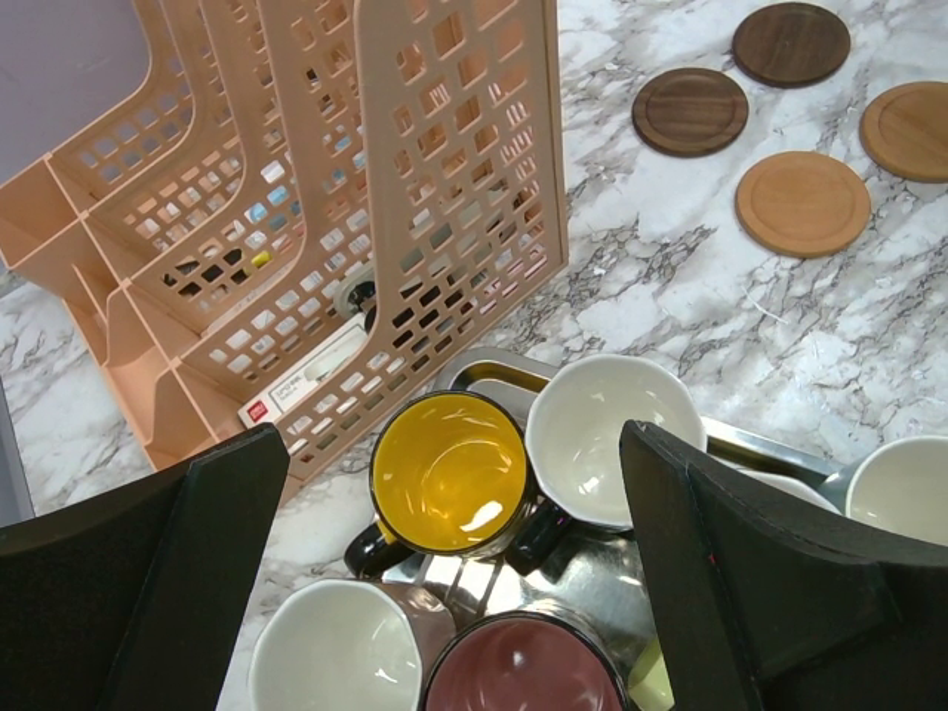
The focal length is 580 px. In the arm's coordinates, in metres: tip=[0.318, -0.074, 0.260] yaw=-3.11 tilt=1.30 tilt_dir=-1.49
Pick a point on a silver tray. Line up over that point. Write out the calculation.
Silver tray: at (590, 581)
Where the gripper would land: (516, 525)
Offset right in the image ≈ 0.033 m
Offset up in the image ≈ -0.020 m
Image right, in the arm's axes = (cos(yaw), sin(yaw)) = (cos(-3.11), sin(-3.11)) = (-1.000, -0.032)
Image up, in the arm's axes = (-sin(yaw), cos(yaw)) = (0.032, -1.000)
Move = offset right × image right + offset up × image up = 0.033 × (-1.000, -0.032) + (-0.020) × (0.032, -1.000) = (-0.034, 0.019) m
New position = tip + move = (0.318, -0.074) + (-0.034, 0.019) = (0.284, -0.055) m
Length of the move = √((-0.034)² + 0.019²) = 0.039 m
Lined up before moving (within 0.02 m)? 0.039 ≥ 0.02, so no
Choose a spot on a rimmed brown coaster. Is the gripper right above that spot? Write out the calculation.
Rimmed brown coaster: at (689, 111)
Where the gripper would land: (516, 525)
Offset right in the image ≈ 0.143 m
Offset up in the image ≈ 0.332 m
Image right, in the arm's axes = (cos(yaw), sin(yaw)) = (cos(-3.11), sin(-3.11)) = (-1.000, -0.032)
Image up, in the arm's axes = (-sin(yaw), cos(yaw)) = (0.032, -1.000)
Move = offset right × image right + offset up × image up = 0.143 × (-1.000, -0.032) + 0.332 × (0.032, -1.000) = (-0.132, -0.337) m
New position = tip + move = (0.318, -0.074) + (-0.132, -0.337) = (0.186, -0.411) m
Length of the move = √((-0.132)² + (-0.337)²) = 0.362 m
Lined up (within 0.02 m)? 0.362 ≥ 0.02, so no
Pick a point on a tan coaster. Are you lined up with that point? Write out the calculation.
Tan coaster: at (805, 206)
Where the gripper would land: (516, 525)
Offset right in the image ≈ 0.208 m
Offset up in the image ≈ 0.230 m
Image right, in the arm's axes = (cos(yaw), sin(yaw)) = (cos(-3.11), sin(-3.11)) = (-1.000, -0.032)
Image up, in the arm's axes = (-sin(yaw), cos(yaw)) = (0.032, -1.000)
Move = offset right × image right + offset up × image up = 0.208 × (-1.000, -0.032) + 0.230 × (0.032, -1.000) = (-0.201, -0.237) m
New position = tip + move = (0.318, -0.074) + (-0.201, -0.237) = (0.117, -0.311) m
Length of the move = √((-0.201)² + (-0.237)²) = 0.311 m
Lined up (within 0.02 m)? 0.311 ≥ 0.02, so no
